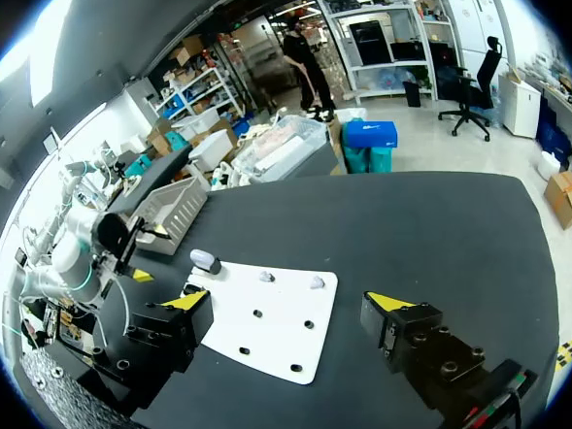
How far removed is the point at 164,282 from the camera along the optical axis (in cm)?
42.1

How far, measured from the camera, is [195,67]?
2.717 m

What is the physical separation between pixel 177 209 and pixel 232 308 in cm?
33.4

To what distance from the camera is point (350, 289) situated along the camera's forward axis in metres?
0.256

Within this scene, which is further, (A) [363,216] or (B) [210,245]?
(B) [210,245]

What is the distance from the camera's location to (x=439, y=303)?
0.608ft

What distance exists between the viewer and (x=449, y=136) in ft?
4.634

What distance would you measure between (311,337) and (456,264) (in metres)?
0.222

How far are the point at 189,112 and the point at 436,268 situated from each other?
4.498 meters

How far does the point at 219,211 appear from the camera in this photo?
526mm

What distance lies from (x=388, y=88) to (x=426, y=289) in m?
3.130

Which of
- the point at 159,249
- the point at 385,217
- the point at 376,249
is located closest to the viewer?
the point at 376,249

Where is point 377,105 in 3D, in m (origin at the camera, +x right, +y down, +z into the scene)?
(1.263, -1.532, 2.360)

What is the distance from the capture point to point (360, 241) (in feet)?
0.983

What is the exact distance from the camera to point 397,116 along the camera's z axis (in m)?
1.980

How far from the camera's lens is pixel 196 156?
5.440ft

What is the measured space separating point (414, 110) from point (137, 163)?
3294 mm

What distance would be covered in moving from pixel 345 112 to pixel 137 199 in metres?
1.700

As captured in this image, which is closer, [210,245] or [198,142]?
[210,245]

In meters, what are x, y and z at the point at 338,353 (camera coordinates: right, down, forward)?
(0.064, 0.169, 0.202)

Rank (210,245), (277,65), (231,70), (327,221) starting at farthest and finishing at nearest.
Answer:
(277,65) → (231,70) → (210,245) → (327,221)

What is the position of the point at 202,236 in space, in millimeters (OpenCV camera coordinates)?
(-210, 54, 483)
